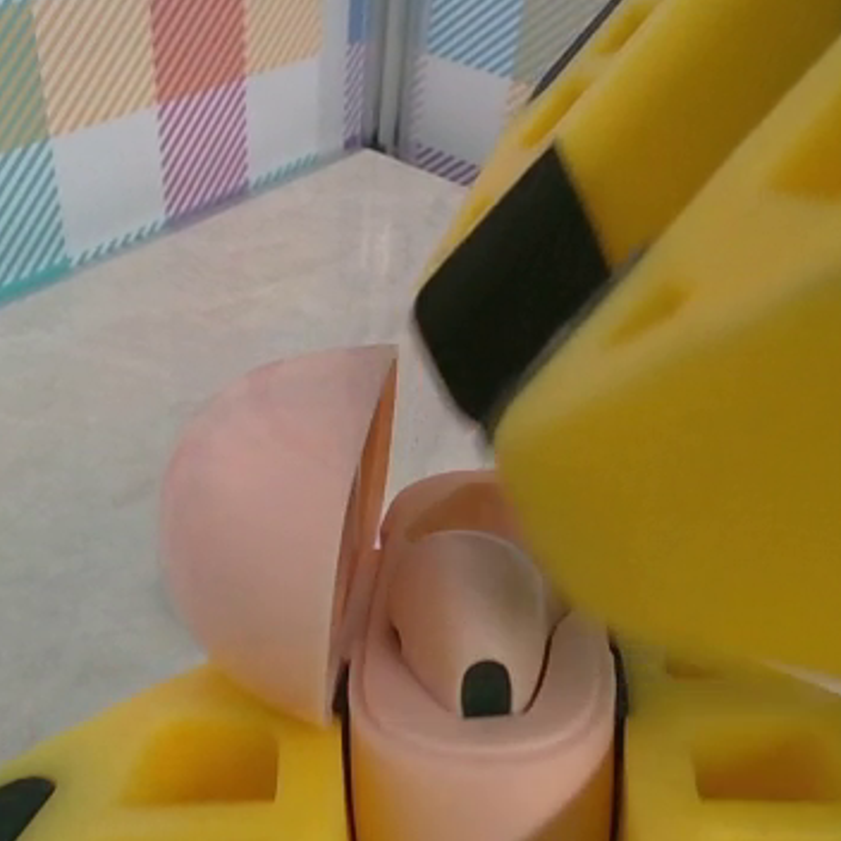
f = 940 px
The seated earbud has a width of 1.3cm.
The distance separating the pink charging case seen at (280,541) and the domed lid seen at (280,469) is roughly 0.5cm.
